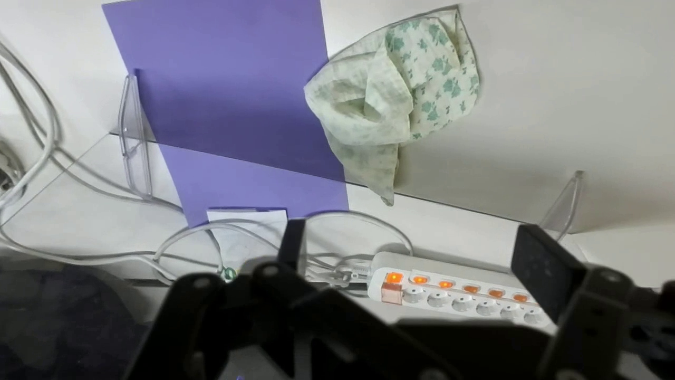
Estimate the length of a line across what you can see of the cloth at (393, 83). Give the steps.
Physical size ~ 16.0 cm
Edges: (349, 47), (444, 126)
Size in the image = sqrt((444 - 349)**2 + (126 - 47)**2) = 124 px
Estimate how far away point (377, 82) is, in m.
0.445
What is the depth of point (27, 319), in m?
0.650
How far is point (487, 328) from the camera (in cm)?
9.6
